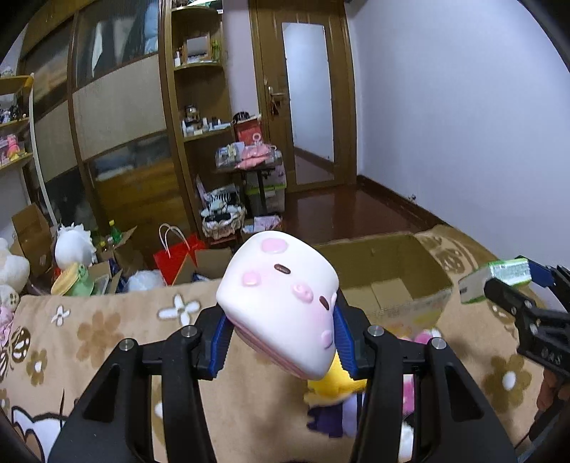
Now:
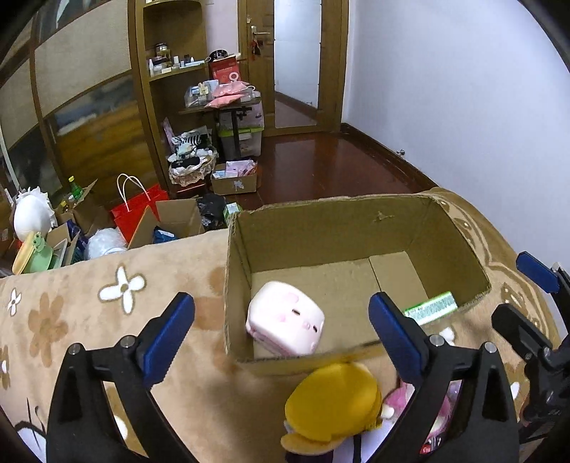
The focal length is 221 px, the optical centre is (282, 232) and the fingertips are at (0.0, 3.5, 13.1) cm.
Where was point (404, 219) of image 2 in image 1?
[391, 253]
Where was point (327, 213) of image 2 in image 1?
[332, 253]
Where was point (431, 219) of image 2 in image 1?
[411, 251]
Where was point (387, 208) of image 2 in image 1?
[378, 246]
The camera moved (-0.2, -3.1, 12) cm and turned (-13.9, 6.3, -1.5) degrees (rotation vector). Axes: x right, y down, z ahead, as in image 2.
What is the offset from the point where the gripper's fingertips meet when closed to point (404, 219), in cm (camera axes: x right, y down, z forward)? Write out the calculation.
In image 1: (391, 253)
Lens distortion: large, but it has little effect on this depth
Corrected for the turn = (391, 253) rotated by (13.9, -6.3, 1.5) degrees = (363, 202)
Shift in x = 363 − 404 = -41 px
Pixels from centre = 363 − 282 = 81 px
Depth = (focal length × move right − pixels from centre × move ahead) / shift = (221 × (-0.2) − 81 × 12) / (-41) = (-44.2 − 972) / (-41) = -1016.2 / (-41) = 24.8 cm
Right of the camera ≈ 15.4 cm
Down from the camera ≈ -1.7 cm
From the fingertips = (right, down, depth) − fingertips = (15.4, -1.7, 24.8) − (0.0, 3.5, 13.1) = (15.4, -5.2, 11.7) cm
Is that point where the fingertips would close? no
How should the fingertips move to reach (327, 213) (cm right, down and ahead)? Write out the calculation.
In image 1: (332, 253)
Lens distortion: too large to triangulate
Depth by eye ≈ 22.8 cm
Right of the camera = (x − centre x) × depth / focal length = (327 − 282) × 22.8 / 221 = 4.6 cm
Down from the camera = (y − centre y) × depth / focal length = (213 − 232) × 22.8 / 221 = -2.0 cm
From the fingertips = (right, down, depth) − fingertips = (4.6, -2.0, 22.8) − (0.0, 3.5, 13.1) = (4.6, -5.5, 9.7) cm
Is that point where the fingertips would close? no
